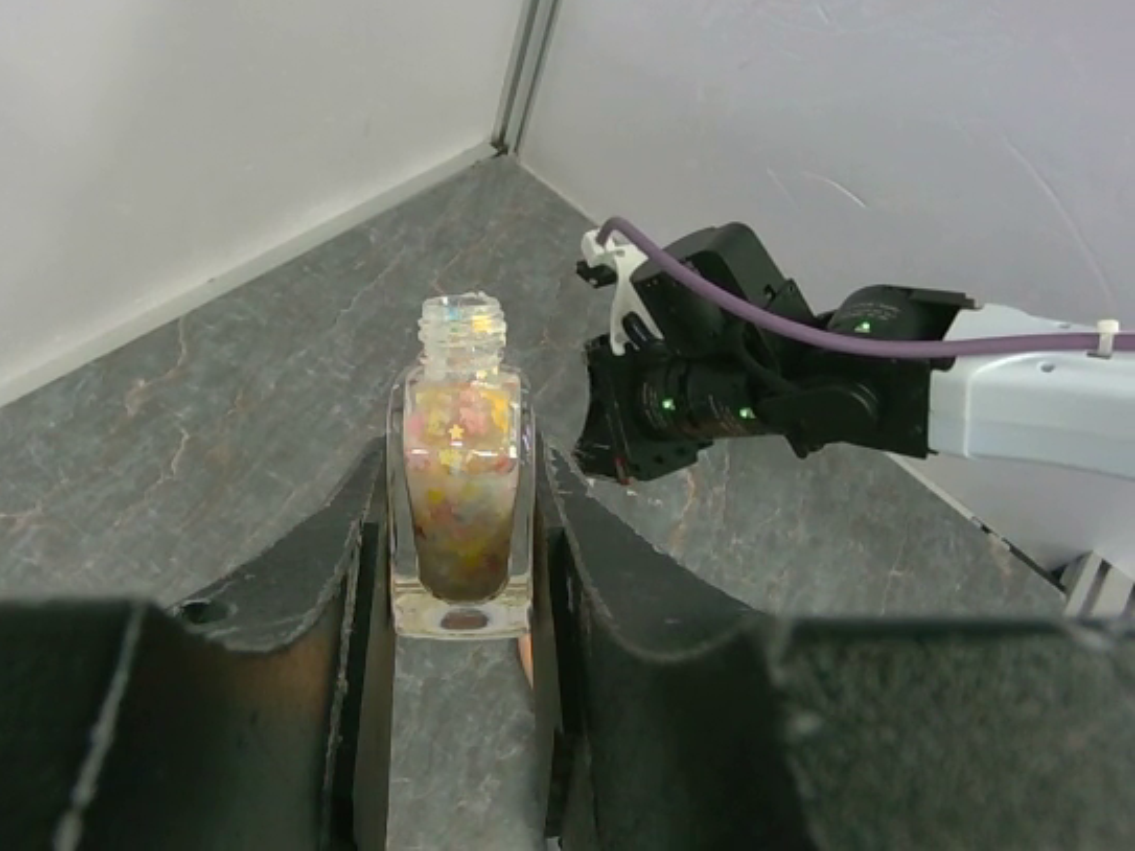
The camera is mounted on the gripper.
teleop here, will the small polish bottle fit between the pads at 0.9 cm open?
no
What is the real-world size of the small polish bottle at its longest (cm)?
4.9
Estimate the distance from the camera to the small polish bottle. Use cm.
11.1
